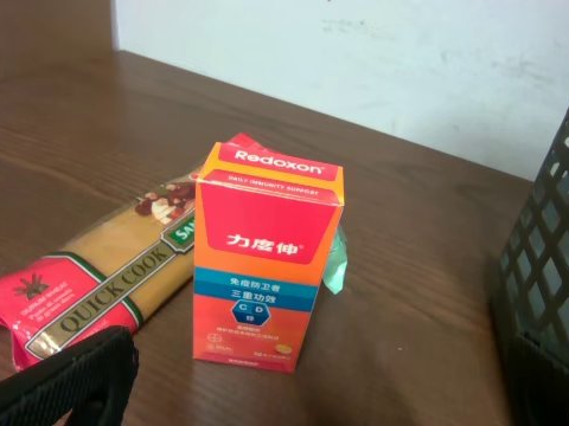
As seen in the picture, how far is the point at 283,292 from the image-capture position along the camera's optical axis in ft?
0.703

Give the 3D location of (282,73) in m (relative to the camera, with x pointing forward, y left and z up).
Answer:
(0.623, 0.001, 0.224)

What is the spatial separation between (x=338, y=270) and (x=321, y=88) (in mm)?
377

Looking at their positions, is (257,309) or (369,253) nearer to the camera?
(257,309)

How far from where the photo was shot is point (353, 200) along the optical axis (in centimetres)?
44.1

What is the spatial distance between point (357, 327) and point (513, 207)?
1.055 ft

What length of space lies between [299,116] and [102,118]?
10.71 inches

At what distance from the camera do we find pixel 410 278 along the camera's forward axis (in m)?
0.351

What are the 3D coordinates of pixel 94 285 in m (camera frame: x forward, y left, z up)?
(0.259, 0.121, -0.047)

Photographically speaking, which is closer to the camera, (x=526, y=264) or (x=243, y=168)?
(x=243, y=168)

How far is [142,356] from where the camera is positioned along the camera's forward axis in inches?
10.25

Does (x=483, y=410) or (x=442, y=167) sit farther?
(x=442, y=167)

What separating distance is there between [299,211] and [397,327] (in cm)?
17.8

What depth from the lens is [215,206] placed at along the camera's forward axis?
182 mm

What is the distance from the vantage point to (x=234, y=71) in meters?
0.654

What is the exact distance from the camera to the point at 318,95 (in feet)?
2.032

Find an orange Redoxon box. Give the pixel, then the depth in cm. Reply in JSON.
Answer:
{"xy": [268, 256], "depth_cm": 19.8}

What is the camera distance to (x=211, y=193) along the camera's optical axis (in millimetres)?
179
